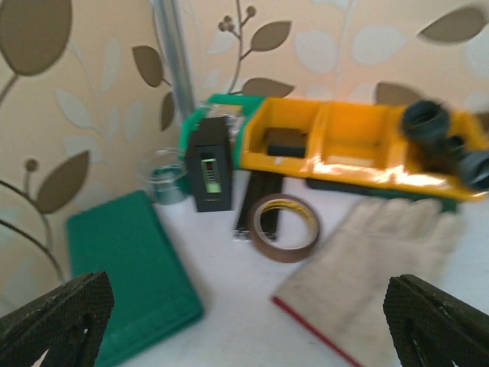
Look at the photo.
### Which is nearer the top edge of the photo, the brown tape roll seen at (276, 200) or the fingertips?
the brown tape roll seen at (276, 200)

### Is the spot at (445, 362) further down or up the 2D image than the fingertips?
down

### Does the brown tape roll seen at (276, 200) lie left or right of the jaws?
right

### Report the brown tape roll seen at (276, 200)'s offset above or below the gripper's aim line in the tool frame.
down: 12.9 centimetres

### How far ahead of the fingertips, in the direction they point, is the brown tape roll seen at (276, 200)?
30.4 centimetres

